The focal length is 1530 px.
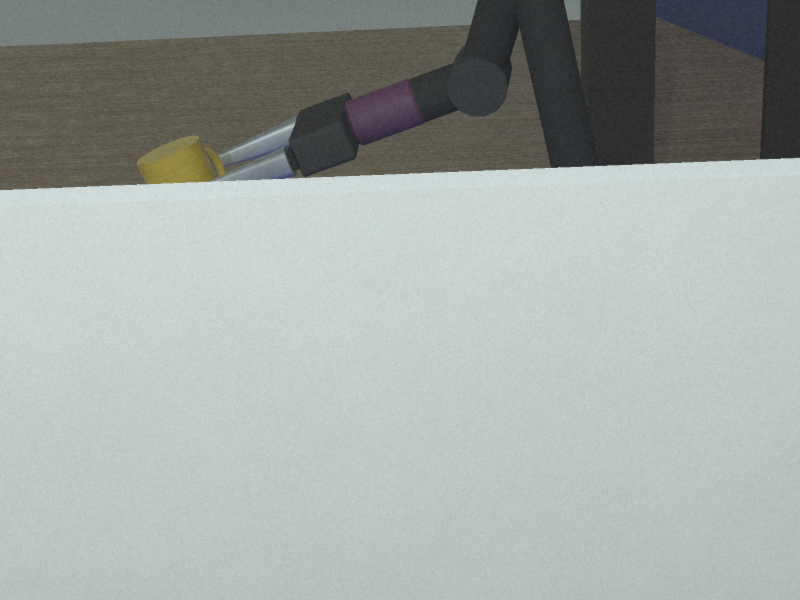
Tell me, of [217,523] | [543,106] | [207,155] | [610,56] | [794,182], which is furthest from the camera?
[610,56]

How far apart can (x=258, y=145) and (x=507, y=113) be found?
10.383 ft

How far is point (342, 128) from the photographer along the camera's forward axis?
1580 mm

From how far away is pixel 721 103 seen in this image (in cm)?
477.5

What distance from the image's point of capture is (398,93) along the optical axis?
1612 mm

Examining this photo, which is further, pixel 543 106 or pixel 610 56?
pixel 610 56

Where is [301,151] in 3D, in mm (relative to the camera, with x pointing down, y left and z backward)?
(-155, 103, -1590)

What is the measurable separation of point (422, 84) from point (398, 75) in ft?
12.030

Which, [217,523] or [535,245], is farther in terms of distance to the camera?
[217,523]

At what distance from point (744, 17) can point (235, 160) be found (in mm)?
3816

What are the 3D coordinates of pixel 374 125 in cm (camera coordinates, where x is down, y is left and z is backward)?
(-18.5, 2.7, -161.8)

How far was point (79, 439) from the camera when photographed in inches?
28.45

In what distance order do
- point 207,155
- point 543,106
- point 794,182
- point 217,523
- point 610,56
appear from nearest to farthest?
1. point 794,182
2. point 217,523
3. point 543,106
4. point 207,155
5. point 610,56

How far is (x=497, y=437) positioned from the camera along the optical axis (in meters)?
0.713

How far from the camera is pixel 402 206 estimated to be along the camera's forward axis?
2.181 feet

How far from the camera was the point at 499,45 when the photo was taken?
61.72 inches

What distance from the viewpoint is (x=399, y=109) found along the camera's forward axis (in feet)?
5.285

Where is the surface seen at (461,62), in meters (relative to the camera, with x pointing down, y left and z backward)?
(-0.246, -0.064, -1.582)

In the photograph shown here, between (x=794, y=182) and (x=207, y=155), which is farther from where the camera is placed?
(x=207, y=155)

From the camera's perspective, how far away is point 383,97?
1616 mm

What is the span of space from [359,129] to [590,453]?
94.9 centimetres

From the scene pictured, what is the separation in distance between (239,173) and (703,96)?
3476 mm

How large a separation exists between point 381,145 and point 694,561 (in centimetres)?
391.9
